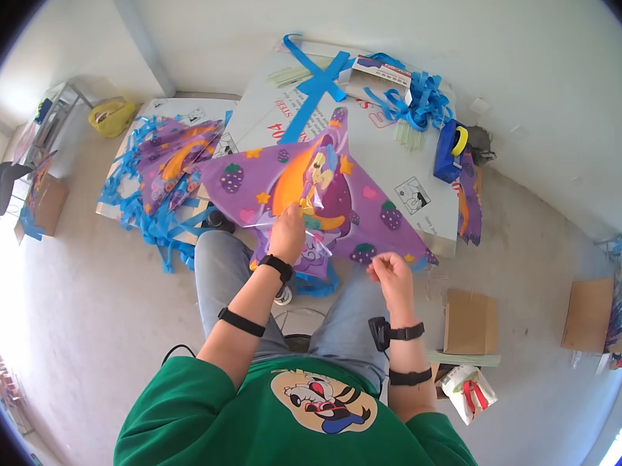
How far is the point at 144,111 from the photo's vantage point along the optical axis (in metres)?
1.097

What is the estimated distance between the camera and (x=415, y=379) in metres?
0.338

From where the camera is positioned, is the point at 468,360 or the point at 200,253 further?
the point at 468,360

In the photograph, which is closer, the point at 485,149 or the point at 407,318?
the point at 407,318

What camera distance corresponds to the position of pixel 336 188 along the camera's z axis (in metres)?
0.629

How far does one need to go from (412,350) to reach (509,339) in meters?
1.246

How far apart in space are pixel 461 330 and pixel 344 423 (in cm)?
102.3

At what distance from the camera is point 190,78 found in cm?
107.9

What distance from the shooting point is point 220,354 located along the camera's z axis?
33.3cm

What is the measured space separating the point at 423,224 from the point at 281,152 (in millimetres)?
463

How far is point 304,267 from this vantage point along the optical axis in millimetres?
526

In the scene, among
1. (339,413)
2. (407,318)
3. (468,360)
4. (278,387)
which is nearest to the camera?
(339,413)

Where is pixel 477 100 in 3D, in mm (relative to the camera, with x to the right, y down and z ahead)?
(758, -627, 780)

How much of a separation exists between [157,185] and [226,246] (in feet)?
2.257

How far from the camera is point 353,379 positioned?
0.440m

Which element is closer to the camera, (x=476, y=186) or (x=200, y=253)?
(x=200, y=253)

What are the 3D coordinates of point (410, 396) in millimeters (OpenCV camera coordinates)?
(177, 299, 333)

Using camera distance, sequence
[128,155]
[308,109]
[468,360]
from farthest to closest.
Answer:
[128,155]
[468,360]
[308,109]

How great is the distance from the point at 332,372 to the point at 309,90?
0.834 metres

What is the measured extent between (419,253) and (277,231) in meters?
0.403

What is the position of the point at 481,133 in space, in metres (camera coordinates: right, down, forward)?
(0.894, -0.539, 0.944)

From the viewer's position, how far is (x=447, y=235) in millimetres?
650

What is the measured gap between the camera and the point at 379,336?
0.419 meters
